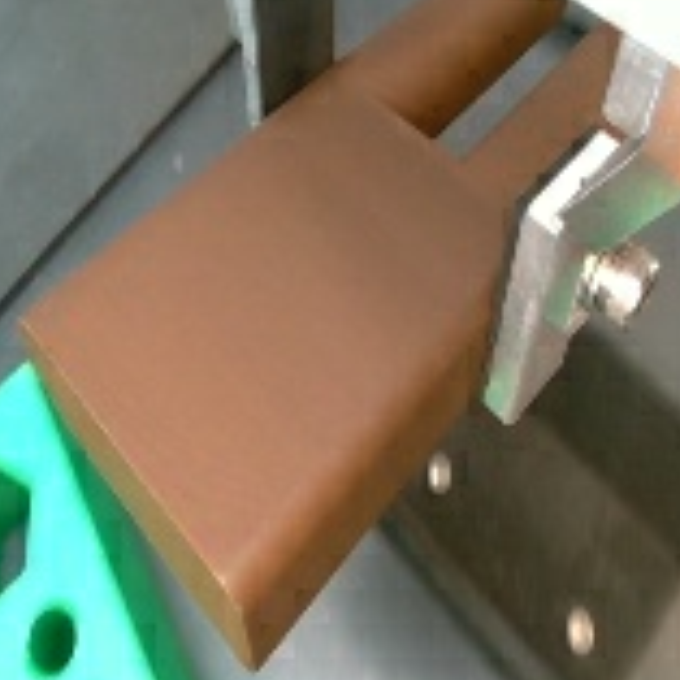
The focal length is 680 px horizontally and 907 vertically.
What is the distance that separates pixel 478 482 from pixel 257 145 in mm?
187

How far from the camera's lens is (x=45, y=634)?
27.4 cm

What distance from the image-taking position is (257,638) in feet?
0.355

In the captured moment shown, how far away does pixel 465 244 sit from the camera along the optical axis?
0.135 metres

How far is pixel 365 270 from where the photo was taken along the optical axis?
0.431 feet

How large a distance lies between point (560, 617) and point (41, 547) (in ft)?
0.705

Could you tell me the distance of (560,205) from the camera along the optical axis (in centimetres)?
11.0

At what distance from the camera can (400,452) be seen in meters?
0.124

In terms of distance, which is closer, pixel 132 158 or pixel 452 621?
pixel 452 621

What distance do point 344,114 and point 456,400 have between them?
5.5 cm

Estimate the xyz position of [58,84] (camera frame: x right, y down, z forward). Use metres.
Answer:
(-0.153, -0.104, 0.375)

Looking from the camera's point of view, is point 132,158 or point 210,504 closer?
point 210,504

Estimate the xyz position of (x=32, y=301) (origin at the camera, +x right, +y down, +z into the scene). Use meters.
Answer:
(-0.172, -0.016, 0.382)

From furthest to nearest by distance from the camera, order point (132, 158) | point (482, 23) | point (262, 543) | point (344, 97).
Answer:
point (132, 158) > point (482, 23) > point (344, 97) > point (262, 543)

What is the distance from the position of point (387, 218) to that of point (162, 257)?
0.045 metres

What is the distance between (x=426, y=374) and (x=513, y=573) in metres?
0.184

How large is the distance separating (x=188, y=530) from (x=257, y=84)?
88 mm

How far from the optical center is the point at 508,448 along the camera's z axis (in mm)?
301

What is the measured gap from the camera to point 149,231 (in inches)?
5.28

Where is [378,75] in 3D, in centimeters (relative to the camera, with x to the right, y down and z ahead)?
(0.9, -4.7, 16.4)

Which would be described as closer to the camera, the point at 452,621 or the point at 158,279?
the point at 158,279

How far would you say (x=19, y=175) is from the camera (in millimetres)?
372

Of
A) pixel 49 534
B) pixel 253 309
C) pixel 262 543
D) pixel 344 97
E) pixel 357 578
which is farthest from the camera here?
pixel 357 578
